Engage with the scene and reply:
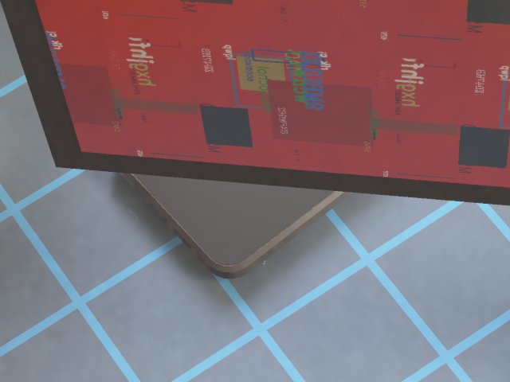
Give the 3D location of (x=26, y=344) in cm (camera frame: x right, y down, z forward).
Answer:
(-7.8, 5.2, 62.0)

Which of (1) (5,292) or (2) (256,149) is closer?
(2) (256,149)

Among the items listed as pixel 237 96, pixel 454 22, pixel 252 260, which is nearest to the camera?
pixel 454 22

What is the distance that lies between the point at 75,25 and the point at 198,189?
20.4cm

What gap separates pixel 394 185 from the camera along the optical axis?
1.593ft

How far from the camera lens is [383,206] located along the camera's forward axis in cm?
63.6

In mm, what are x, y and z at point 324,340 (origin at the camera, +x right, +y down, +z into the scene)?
(23, 50, 613)

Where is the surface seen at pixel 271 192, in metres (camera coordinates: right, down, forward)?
(0.006, 0.001, 0.632)

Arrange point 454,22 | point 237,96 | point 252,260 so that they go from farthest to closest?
point 252,260 → point 237,96 → point 454,22

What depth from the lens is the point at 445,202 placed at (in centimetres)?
63.5

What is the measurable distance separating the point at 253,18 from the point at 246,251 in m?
0.208

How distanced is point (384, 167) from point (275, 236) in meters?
0.152

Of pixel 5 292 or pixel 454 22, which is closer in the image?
pixel 454 22

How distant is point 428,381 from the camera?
1.980 feet

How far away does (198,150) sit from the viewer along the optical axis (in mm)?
482

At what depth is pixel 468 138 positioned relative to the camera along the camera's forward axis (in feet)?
1.503

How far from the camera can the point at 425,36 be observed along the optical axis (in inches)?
16.54

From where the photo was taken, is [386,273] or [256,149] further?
[386,273]

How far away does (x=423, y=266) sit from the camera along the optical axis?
0.624m

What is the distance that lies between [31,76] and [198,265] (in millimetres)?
182

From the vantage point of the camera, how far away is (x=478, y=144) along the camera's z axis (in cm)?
46.0

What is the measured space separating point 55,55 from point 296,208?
0.194 meters

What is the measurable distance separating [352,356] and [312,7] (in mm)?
218
